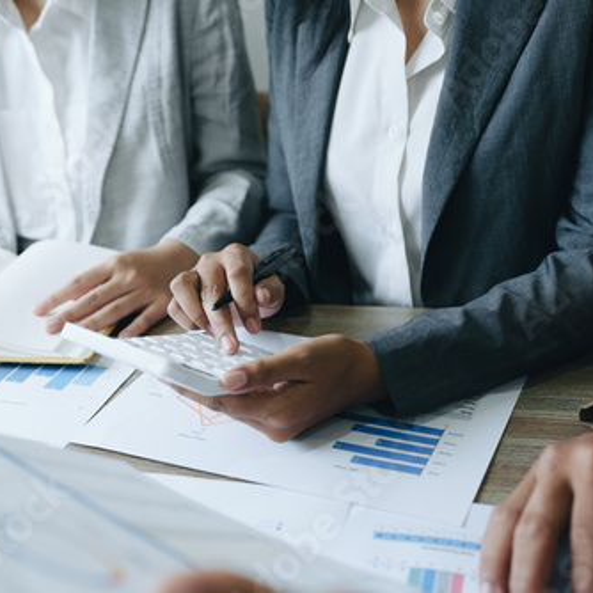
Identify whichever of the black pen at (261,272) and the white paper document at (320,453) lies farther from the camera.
black pen
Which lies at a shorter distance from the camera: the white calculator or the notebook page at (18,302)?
white calculator
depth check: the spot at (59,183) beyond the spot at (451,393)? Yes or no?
yes
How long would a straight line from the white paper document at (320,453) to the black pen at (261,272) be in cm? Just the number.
21.3
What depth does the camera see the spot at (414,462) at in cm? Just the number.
78.7
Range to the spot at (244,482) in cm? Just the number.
78.1
